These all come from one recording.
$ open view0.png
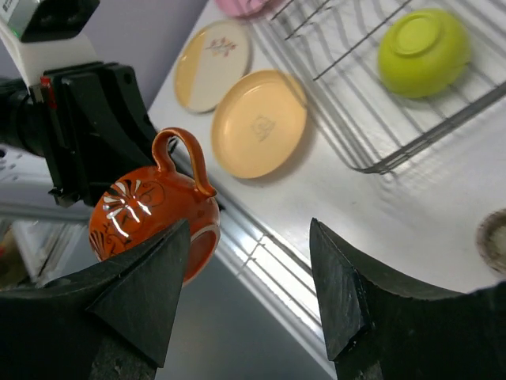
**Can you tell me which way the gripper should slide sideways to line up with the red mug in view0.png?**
Left

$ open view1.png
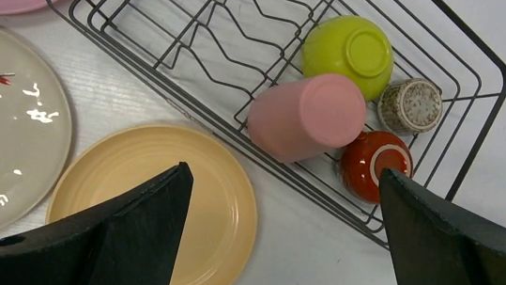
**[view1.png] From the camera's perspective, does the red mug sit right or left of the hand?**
Right

